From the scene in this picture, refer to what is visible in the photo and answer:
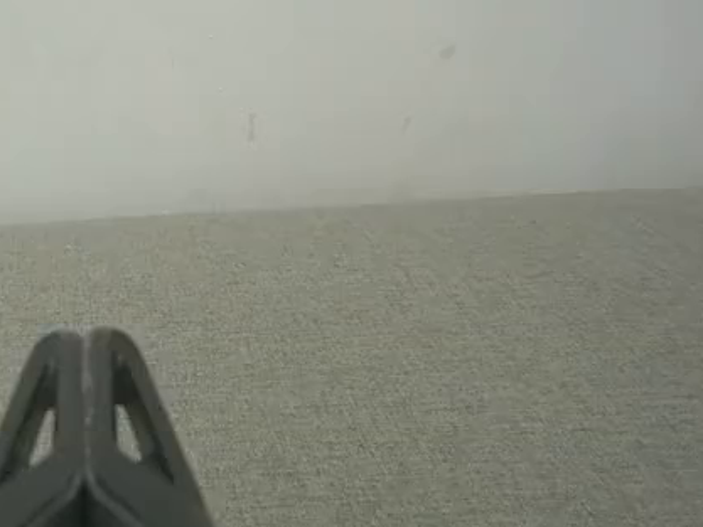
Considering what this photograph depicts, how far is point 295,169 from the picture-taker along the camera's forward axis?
0.596 metres

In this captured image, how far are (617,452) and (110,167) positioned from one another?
0.372 meters

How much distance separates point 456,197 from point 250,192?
15.0 cm

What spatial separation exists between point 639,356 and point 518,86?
0.942ft

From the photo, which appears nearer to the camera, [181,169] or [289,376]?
[289,376]

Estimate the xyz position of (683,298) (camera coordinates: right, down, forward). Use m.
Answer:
(0.136, 0.015, 0.405)

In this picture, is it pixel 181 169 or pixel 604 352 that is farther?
pixel 181 169

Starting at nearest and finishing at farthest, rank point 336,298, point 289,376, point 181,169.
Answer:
point 289,376, point 336,298, point 181,169

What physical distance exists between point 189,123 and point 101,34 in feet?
0.285

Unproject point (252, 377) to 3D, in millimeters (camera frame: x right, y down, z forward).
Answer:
(-38, 44, 319)

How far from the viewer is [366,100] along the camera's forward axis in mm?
580

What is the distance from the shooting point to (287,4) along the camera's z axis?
1.722ft

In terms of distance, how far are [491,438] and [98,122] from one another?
1.132ft

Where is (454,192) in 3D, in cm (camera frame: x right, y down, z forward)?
(6.9, -5.1, 64.2)

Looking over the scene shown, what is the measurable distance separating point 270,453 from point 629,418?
12.8 centimetres

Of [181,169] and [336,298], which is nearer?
[336,298]

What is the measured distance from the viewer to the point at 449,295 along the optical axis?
386 mm

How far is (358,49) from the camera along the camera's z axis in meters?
0.555

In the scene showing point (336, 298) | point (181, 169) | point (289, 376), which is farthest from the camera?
point (181, 169)

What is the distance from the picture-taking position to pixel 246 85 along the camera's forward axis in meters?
0.550

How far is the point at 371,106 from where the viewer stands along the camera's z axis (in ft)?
1.915

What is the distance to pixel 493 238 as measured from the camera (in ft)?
1.433

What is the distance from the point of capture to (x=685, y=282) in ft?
1.372
